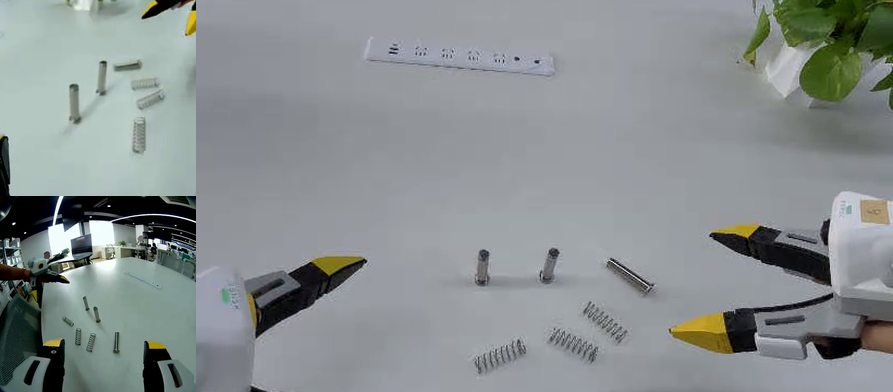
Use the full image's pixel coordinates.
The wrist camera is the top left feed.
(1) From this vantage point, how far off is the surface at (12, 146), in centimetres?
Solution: About 21.1 centimetres.
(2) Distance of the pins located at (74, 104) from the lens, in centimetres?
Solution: 23.2 centimetres.
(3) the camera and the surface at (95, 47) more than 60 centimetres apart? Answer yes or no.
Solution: No
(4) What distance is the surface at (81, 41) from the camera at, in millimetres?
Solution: About 467 millimetres.
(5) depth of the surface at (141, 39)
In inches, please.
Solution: It's 19.9 inches away.
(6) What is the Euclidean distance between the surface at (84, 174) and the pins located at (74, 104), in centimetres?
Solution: Roughly 8.8 centimetres.
